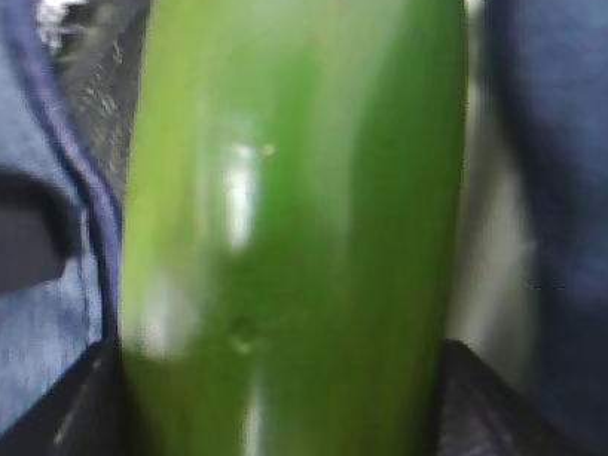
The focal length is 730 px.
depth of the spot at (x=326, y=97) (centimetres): 9
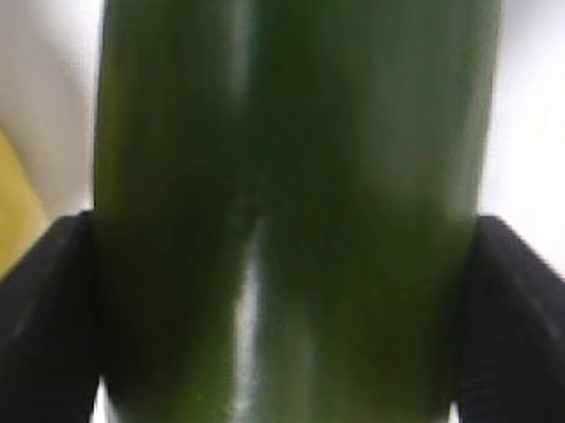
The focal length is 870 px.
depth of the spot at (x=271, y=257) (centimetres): 10
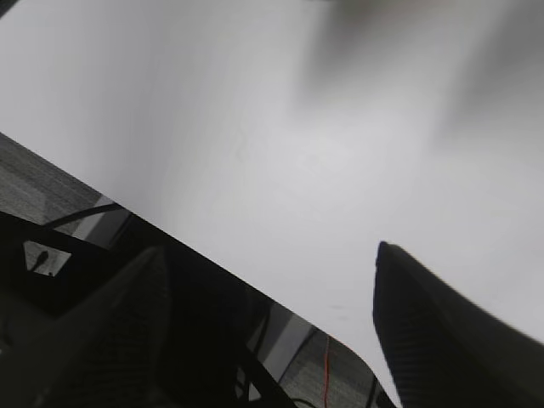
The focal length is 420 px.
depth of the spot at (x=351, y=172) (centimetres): 25
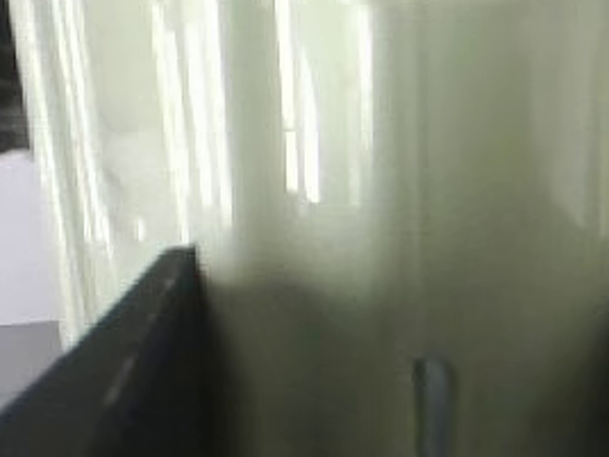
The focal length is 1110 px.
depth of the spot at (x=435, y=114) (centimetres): 9
